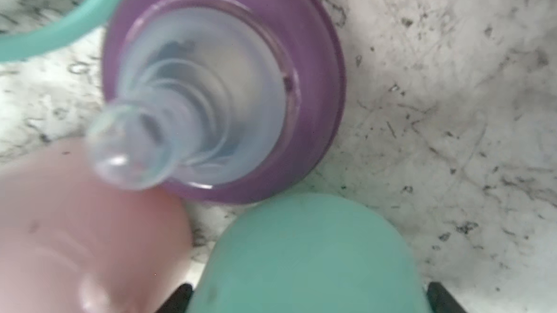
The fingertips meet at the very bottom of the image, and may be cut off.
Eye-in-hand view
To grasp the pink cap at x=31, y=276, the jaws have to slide left.
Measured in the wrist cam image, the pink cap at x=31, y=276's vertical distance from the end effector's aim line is 2.7 centimetres up.
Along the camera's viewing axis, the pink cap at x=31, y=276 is 7.1 centimetres out.
